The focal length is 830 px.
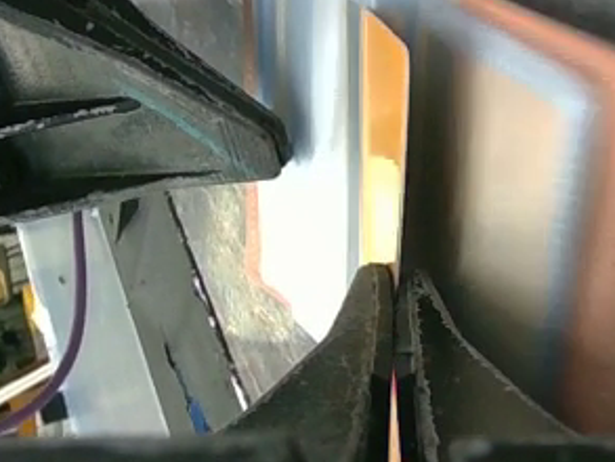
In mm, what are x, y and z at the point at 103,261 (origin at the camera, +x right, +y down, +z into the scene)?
(-120, 18, 508)

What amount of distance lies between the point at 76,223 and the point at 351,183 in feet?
1.237

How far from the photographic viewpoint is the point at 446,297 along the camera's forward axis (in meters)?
0.150

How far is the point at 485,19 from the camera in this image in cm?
12.7

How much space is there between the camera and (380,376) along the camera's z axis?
0.097 metres

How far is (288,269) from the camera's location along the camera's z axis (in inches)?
8.78

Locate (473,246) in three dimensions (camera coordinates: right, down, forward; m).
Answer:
(0.028, 0.003, 0.138)

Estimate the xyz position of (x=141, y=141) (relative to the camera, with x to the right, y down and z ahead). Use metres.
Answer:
(-0.040, -0.022, 0.205)

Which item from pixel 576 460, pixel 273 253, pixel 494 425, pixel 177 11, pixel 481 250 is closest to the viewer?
pixel 576 460

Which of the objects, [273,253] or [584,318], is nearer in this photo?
[584,318]

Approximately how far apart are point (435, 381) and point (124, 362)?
1.407 feet

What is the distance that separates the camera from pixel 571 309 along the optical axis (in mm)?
114

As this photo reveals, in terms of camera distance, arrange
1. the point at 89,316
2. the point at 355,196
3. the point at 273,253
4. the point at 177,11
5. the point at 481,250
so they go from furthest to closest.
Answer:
1. the point at 89,316
2. the point at 177,11
3. the point at 273,253
4. the point at 355,196
5. the point at 481,250

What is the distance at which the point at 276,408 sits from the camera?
3.43 inches

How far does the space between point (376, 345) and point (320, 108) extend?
0.093 m

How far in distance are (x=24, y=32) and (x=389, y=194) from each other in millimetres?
95

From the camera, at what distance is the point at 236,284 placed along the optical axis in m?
0.299

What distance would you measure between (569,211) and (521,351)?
2.7 cm

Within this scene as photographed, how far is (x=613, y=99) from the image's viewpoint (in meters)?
0.101

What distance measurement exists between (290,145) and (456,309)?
0.073 metres

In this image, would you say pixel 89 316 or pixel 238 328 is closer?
pixel 238 328

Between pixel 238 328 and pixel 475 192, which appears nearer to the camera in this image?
pixel 475 192

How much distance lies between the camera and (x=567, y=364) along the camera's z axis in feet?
0.386
